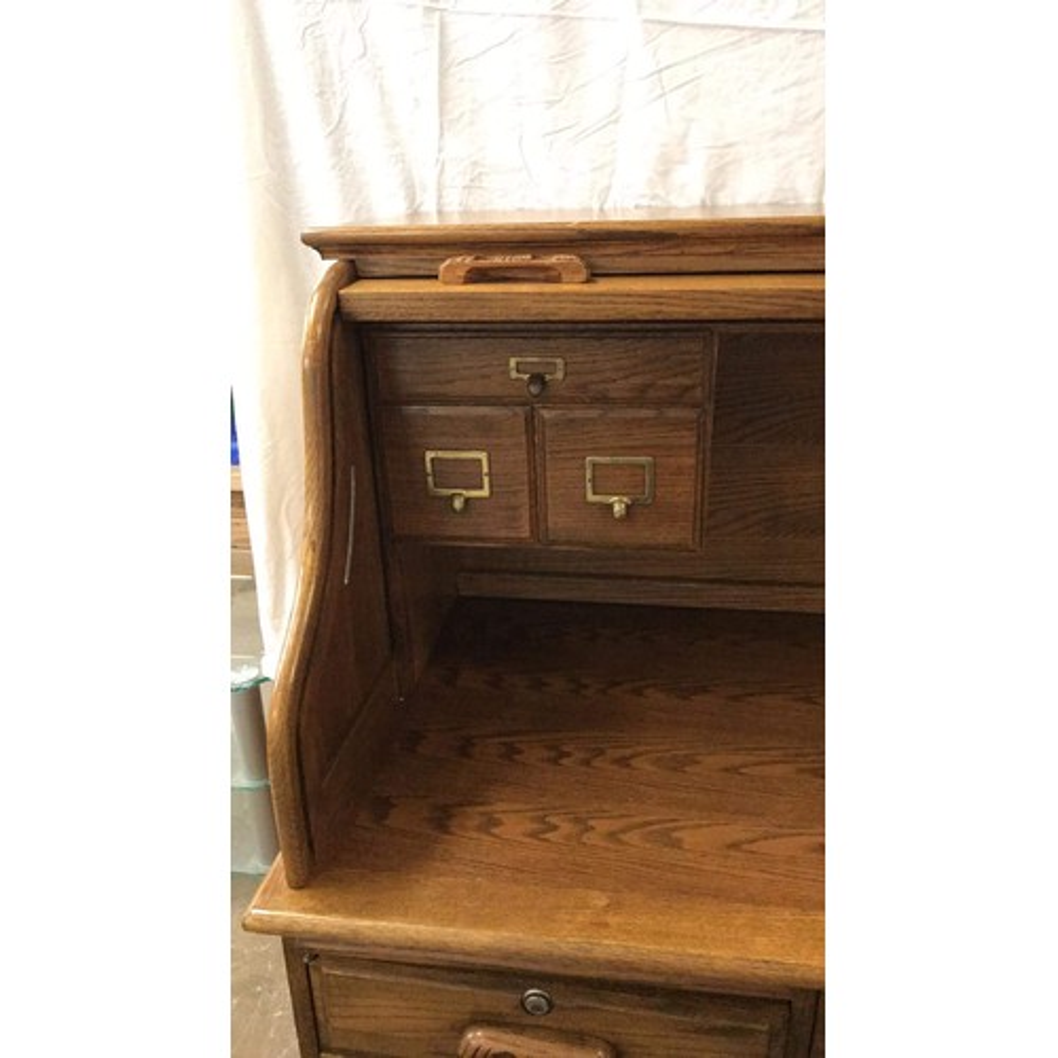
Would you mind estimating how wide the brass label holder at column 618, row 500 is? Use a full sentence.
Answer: To fit around the brass label holder at column 618, row 500, the fingers should spread 62 millimetres.
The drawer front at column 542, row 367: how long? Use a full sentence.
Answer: The true length of the drawer front at column 542, row 367, not its pixel size, is 299 millimetres.
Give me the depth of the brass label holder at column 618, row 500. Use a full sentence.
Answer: The brass label holder at column 618, row 500 sits 1210 millimetres from the camera.
